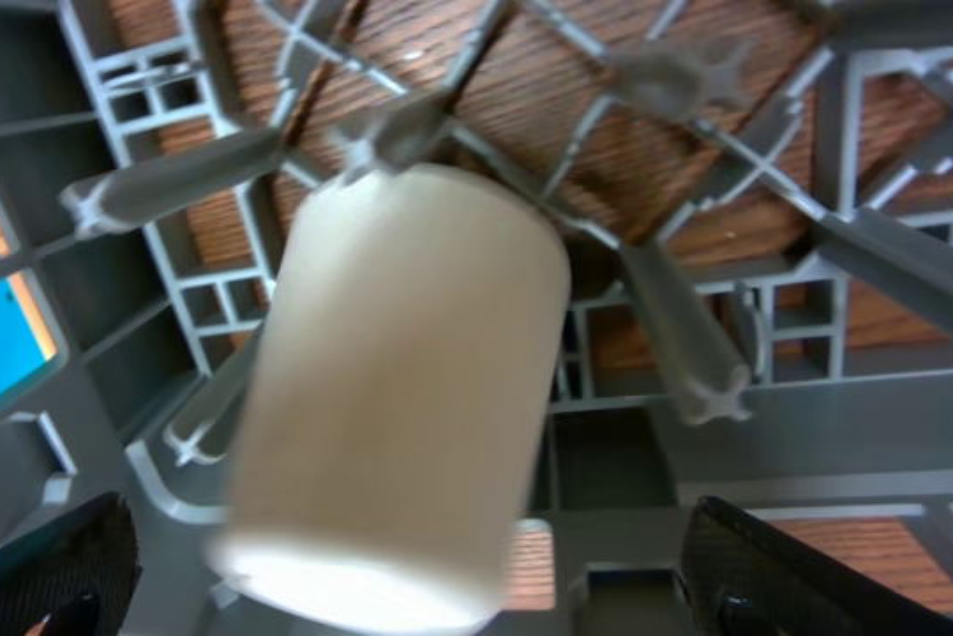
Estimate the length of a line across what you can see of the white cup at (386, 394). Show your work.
True span ≈ 6.2 cm
Endpoints: (257, 363), (540, 432)
Apparent span = √((540 - 257)² + (432 - 363)²) = 291 px
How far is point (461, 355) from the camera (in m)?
0.113
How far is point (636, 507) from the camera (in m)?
0.140
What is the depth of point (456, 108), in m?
0.165
